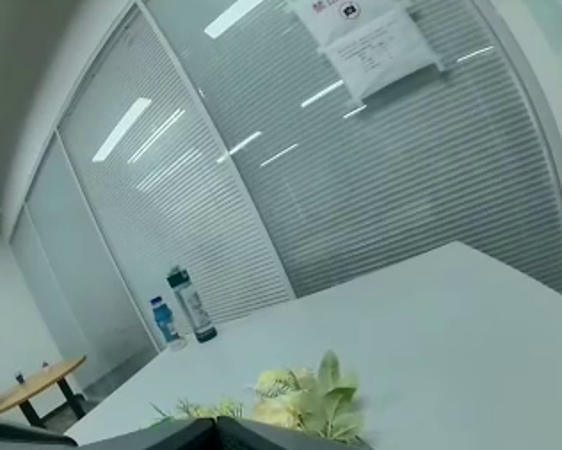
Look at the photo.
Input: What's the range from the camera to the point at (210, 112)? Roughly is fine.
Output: ~118 cm.
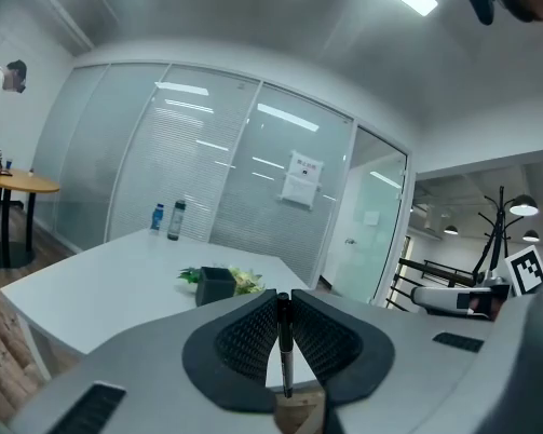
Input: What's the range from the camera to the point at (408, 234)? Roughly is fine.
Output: ~381 cm.
